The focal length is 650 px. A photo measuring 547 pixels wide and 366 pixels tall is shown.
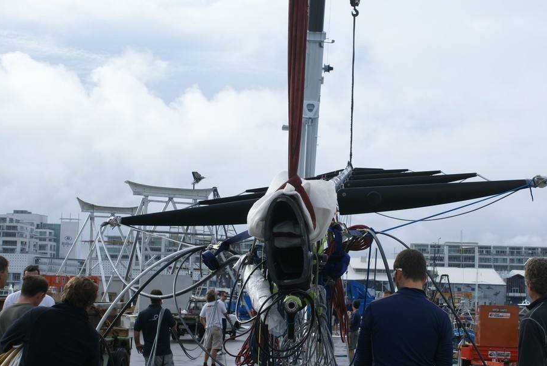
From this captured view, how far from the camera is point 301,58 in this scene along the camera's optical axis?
4511 mm

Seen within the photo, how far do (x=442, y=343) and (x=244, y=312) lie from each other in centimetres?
2577

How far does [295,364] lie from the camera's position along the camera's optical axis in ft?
16.7

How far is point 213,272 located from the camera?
6.11 m

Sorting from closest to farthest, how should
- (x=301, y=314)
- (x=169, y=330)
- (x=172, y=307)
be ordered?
(x=301, y=314)
(x=169, y=330)
(x=172, y=307)

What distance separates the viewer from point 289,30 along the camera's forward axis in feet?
15.2

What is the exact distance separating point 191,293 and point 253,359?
88.5 feet

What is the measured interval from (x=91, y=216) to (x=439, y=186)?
114 feet

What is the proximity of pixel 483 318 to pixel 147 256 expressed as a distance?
161 ft

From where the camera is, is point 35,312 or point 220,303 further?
point 220,303

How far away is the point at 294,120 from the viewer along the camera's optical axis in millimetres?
4524

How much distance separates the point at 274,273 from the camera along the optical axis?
4.41 metres

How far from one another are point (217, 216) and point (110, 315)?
20.6ft

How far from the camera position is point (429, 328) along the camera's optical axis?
3.84 m

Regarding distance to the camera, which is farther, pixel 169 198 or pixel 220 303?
pixel 169 198

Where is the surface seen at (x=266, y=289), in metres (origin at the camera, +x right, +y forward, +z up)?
(-0.05, 4.82, -0.80)

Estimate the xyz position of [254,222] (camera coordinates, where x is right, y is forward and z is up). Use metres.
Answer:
(-0.13, 4.45, -0.27)

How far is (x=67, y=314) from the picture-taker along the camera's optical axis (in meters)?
4.27

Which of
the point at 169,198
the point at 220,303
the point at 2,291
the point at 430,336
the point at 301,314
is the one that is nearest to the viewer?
the point at 430,336

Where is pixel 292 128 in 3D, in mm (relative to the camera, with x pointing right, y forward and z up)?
(134, 4507, 377)

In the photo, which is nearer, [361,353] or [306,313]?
[361,353]

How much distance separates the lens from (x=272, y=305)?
4.35 metres

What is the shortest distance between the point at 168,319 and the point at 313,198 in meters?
5.07
